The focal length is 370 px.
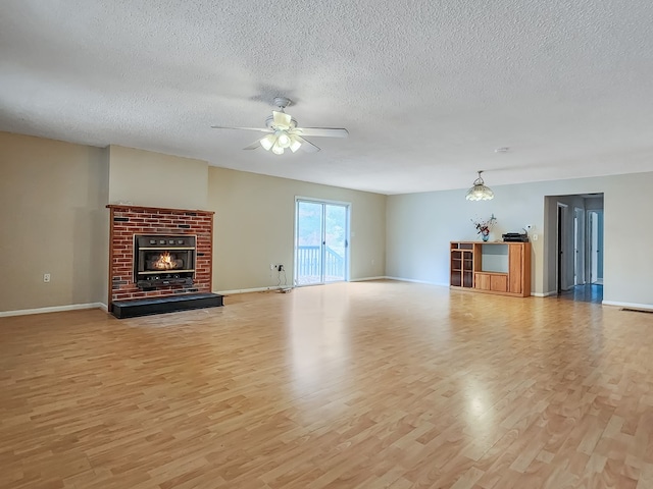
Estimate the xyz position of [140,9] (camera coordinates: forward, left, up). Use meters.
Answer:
(2.18, 1.09, 1.38)

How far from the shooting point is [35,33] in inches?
95.5

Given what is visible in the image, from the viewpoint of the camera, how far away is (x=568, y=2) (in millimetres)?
2004

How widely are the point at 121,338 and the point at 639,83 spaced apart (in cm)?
539

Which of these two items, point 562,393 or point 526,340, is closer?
point 562,393

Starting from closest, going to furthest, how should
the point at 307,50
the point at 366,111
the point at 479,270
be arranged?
1. the point at 307,50
2. the point at 366,111
3. the point at 479,270

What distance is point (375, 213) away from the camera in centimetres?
1037

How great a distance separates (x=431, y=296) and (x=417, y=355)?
3.97 metres

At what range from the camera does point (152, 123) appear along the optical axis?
434 cm

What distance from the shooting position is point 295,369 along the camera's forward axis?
3193mm

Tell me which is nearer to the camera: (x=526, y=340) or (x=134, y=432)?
(x=134, y=432)

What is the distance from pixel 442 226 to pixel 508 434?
759 cm

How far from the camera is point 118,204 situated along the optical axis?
18.0 feet

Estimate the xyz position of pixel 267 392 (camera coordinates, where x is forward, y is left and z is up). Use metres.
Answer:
(2.70, 0.43, -1.08)

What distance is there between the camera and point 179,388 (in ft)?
9.03

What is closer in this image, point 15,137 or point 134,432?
point 134,432

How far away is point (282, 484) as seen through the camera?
169cm

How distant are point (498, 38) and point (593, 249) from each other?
10011 mm

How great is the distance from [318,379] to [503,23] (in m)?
2.76

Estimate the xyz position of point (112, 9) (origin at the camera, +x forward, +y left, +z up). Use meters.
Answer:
(2.18, 1.26, 1.38)

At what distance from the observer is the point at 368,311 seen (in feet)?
19.2

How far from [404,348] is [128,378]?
99.5 inches

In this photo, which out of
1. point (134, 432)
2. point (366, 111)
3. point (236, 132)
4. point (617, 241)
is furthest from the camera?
point (617, 241)
